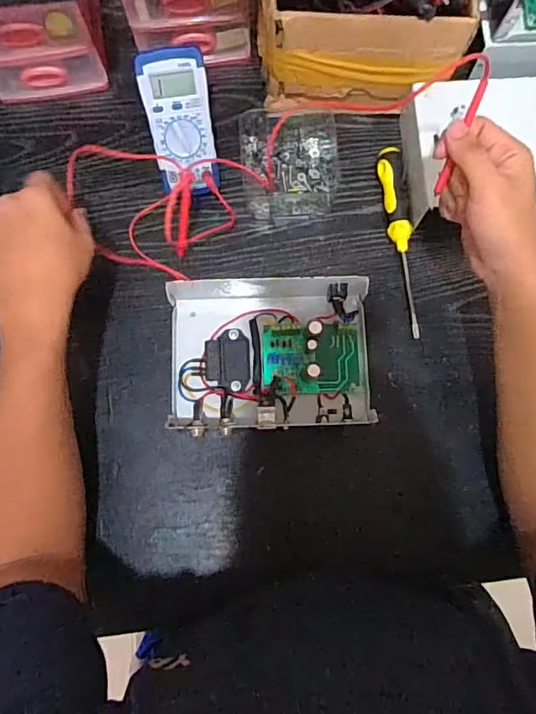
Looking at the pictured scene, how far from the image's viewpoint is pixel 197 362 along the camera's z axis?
1.752 feet

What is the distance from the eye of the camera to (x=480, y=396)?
0.537 meters

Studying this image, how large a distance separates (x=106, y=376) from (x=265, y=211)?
10.08 inches

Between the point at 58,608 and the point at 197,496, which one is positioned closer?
the point at 58,608

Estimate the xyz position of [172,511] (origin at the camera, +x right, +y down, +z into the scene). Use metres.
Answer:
(-0.097, 0.156, 0.509)

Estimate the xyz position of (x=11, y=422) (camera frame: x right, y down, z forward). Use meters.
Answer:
(-0.209, 0.054, 0.408)

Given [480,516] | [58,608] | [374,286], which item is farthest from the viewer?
[374,286]

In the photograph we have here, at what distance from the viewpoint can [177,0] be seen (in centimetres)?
52.8

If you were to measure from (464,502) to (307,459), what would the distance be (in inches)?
6.32

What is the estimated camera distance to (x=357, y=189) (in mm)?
572

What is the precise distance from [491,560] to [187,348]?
1.189ft

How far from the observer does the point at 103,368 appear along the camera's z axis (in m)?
0.542

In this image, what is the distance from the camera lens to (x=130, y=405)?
0.533 metres

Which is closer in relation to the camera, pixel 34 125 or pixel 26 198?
pixel 26 198

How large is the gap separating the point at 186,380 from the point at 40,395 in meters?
0.153

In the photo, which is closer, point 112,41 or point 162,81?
point 162,81

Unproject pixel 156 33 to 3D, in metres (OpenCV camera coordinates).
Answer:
(-0.126, -0.368, 0.569)

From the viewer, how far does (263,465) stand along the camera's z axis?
1.707 feet

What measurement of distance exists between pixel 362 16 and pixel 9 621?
23.76 inches

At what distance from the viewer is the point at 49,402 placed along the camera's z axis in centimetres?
42.4

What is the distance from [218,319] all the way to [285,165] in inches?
7.75

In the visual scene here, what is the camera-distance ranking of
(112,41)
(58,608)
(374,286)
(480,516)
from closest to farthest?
(58,608) < (480,516) < (374,286) < (112,41)

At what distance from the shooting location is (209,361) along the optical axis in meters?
0.520
